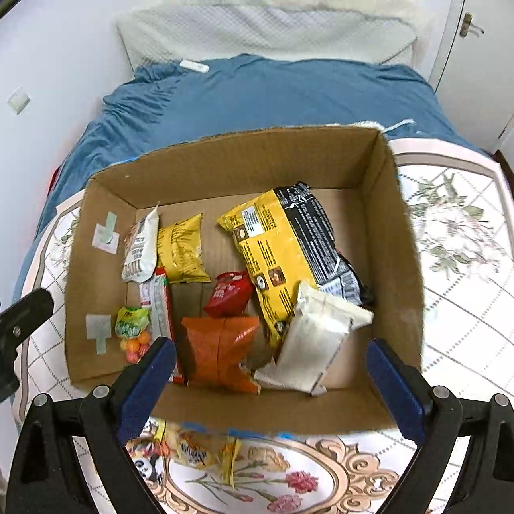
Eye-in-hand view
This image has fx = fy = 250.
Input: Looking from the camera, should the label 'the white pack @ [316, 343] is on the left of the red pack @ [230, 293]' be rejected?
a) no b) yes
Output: b
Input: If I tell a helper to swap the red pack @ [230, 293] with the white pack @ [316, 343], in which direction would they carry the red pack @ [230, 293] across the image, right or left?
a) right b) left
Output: a
